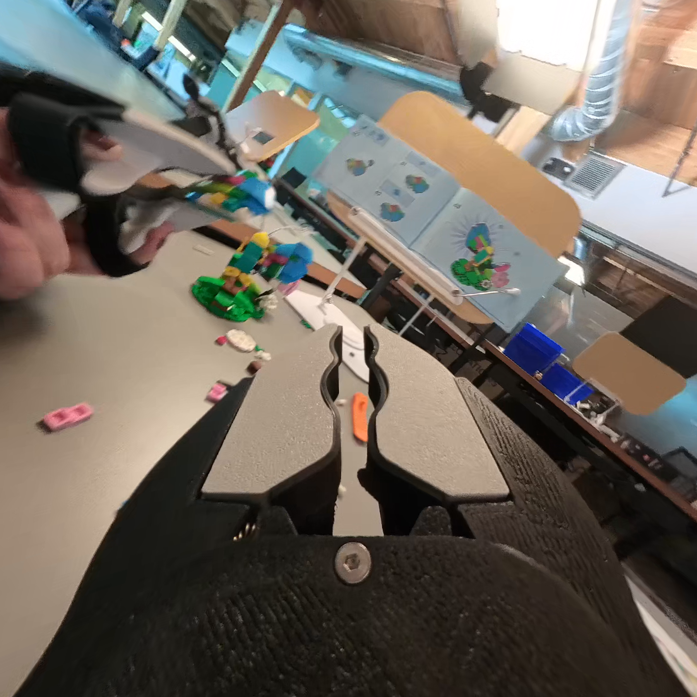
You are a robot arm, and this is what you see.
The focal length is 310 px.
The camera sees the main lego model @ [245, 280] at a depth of 13.2 inches.
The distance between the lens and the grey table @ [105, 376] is 7.2 inches.
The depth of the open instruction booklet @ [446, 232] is 17.8 inches.
